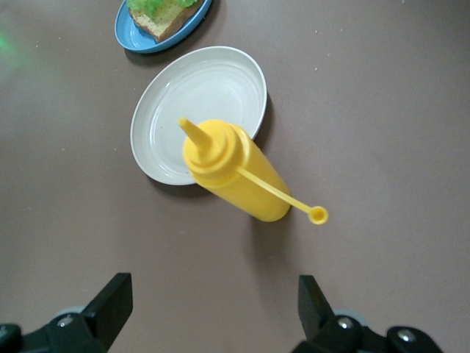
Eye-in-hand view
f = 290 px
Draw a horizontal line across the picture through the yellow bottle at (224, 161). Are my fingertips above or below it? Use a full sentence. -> The fingertips appear below the yellow bottle at (224, 161) in the picture.
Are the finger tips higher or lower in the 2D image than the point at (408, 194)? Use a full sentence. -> In the 2D image, the finger tips appear lower than the point at (408, 194).
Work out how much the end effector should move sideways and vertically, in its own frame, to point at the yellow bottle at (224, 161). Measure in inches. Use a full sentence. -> The alignment correction needed for the yellow bottle at (224, 161) in the end effector's frame is 0.1in to the right and 2.7in up.
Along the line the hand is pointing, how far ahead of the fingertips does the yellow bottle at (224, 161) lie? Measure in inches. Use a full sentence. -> Ignoring sideways offset, the yellow bottle at (224, 161) is ahead of the fingertips along the gripper's axis by 0.6in.
